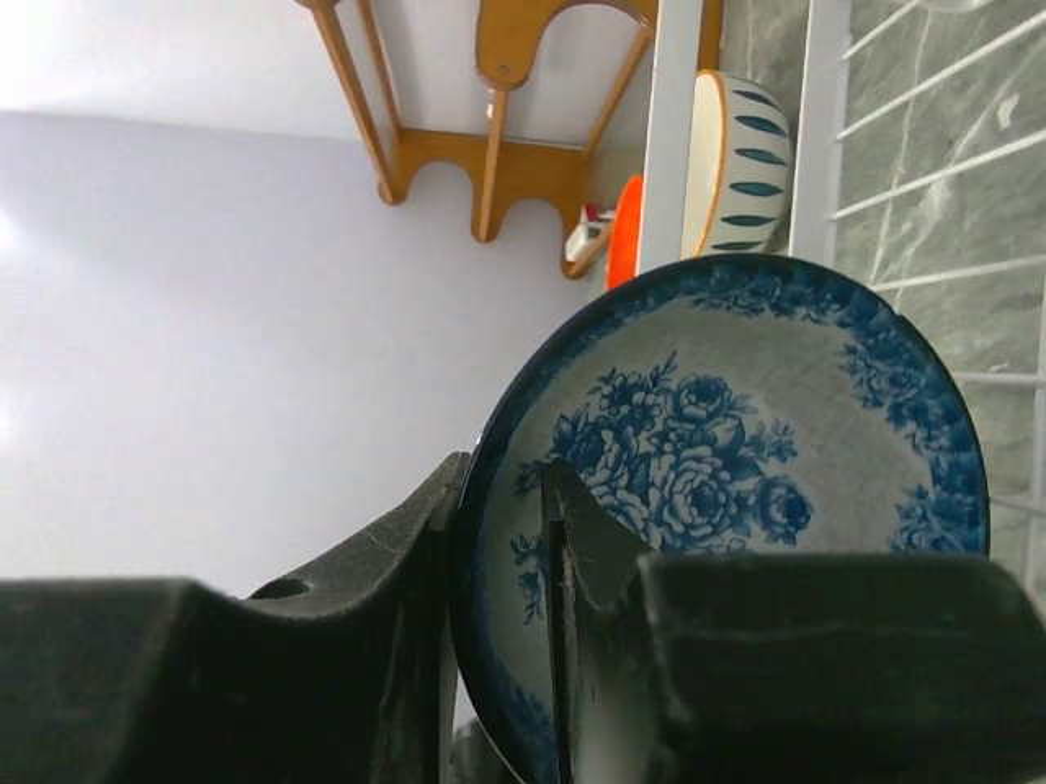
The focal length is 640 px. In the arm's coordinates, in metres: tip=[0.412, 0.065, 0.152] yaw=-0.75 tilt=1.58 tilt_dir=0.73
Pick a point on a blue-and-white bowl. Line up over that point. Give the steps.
Blue-and-white bowl: pixel (742, 404)
Going straight down, the gripper lands at: (685, 473)
Error right in the picture ≈ 0.015 m
Error up in the picture ≈ 0.011 m
Picture right, in the arm's axes = (cos(yaw), sin(yaw)) = (cos(-0.75), sin(-0.75)) = (0.732, -0.682)
Picture up, in the arm's axes = (-sin(yaw), cos(yaw)) = (0.682, 0.732)
Move = error right × picture right + error up × picture up = 0.015 × (0.732, -0.682) + 0.011 × (0.682, 0.732) = (0.018, -0.002) m
Goal = tip + move = (0.412, 0.065) + (0.018, -0.002) = (0.430, 0.063) m
Length of the move = √(0.018² + (-0.002)²) = 0.018 m
Lined up before moving (within 0.02 m)? 0.018 < 0.02, so yes
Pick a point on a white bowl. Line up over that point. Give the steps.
White bowl: pixel (739, 175)
Going straight down, the gripper lands at: (685, 473)
Error right in the picture ≈ -0.014 m, ignoring height (the point only appears right of the landing spot because of the viewpoint)
Error up in the picture ≈ 0.193 m
Picture right, in the arm's axes = (cos(yaw), sin(yaw)) = (cos(-0.75), sin(-0.75)) = (0.732, -0.682)
Picture up, in the arm's axes = (-sin(yaw), cos(yaw)) = (0.682, 0.732)
Move = error right × picture right + error up × picture up = -0.014 × (0.732, -0.682) + 0.193 × (0.682, 0.732) = (0.121, 0.151) m
Goal = tip + move = (0.412, 0.065) + (0.121, 0.151) = (0.533, 0.216) m
Length of the move = √(0.121² + 0.151²) = 0.193 m
Lined up before moving (within 0.02 m)? 0.193 ≥ 0.02, so no
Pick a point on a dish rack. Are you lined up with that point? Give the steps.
Dish rack: pixel (834, 44)
Going straight down, the gripper lands at: (685, 473)
Error right in the picture ≈ 0.061 m
Error up in the picture ≈ 0.135 m
Picture right, in the arm's axes = (cos(yaw), sin(yaw)) = (cos(-0.75), sin(-0.75)) = (0.732, -0.682)
Picture up, in the arm's axes = (-sin(yaw), cos(yaw)) = (0.682, 0.732)
Move = error right × picture right + error up × picture up = 0.061 × (0.732, -0.682) + 0.135 × (0.682, 0.732) = (0.137, 0.057) m
Goal = tip + move = (0.412, 0.065) + (0.137, 0.057) = (0.549, 0.122) m
Length of the move = √(0.137² + 0.057²) = 0.148 m
Lined up (within 0.02 m)? 0.148 ≥ 0.02, so no
